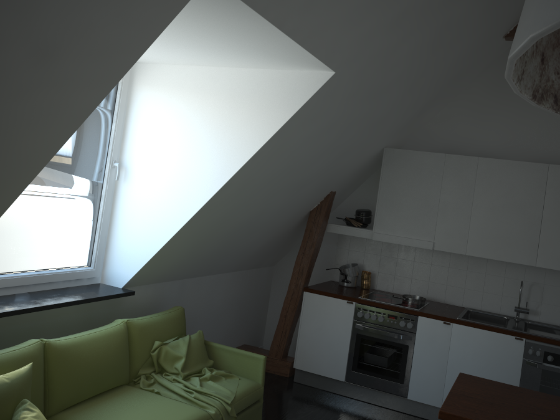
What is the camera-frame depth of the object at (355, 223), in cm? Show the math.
Edge pixels: (342, 220), (370, 221)
Actual size parallel to the image plane ≈ 28.4 cm
Apparent size = sqrt((370 - 342)^2 + (221 - 220)^2) = 28 px
Focal length ≈ 550 px
Depth = focal length * actual size / apparent size = 550 * 28.4 / 28 = 557.9 cm
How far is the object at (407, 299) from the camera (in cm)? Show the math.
Edge pixels: (393, 297), (425, 298)
Actual size parallel to the image plane ≈ 30.8 cm
Apparent size = sqrt((425 - 393)^2 + (298 - 297)^2) = 32 px
Depth = focal length * actual size / apparent size = 550 * 30.8 / 32 = 529.4 cm
